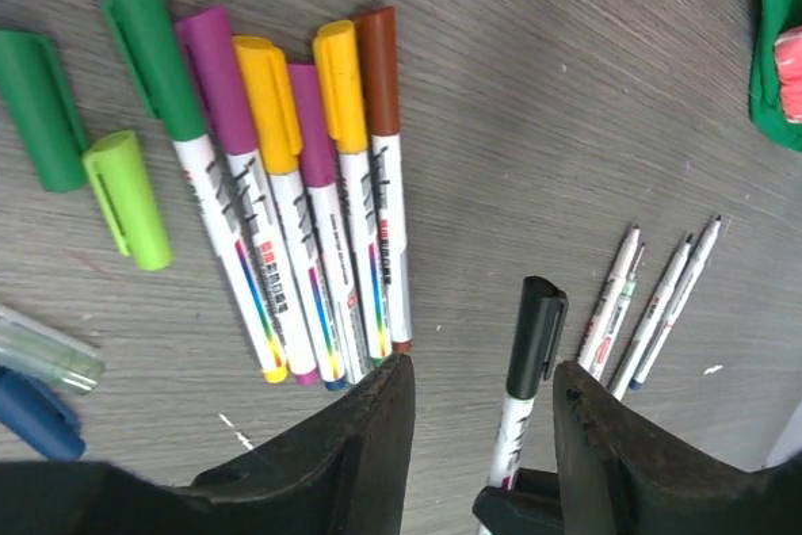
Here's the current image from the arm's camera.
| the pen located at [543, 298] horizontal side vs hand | right |
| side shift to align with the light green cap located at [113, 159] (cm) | 10 to the left |
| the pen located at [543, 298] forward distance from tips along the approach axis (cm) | 3 |
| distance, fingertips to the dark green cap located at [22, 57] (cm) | 13 |
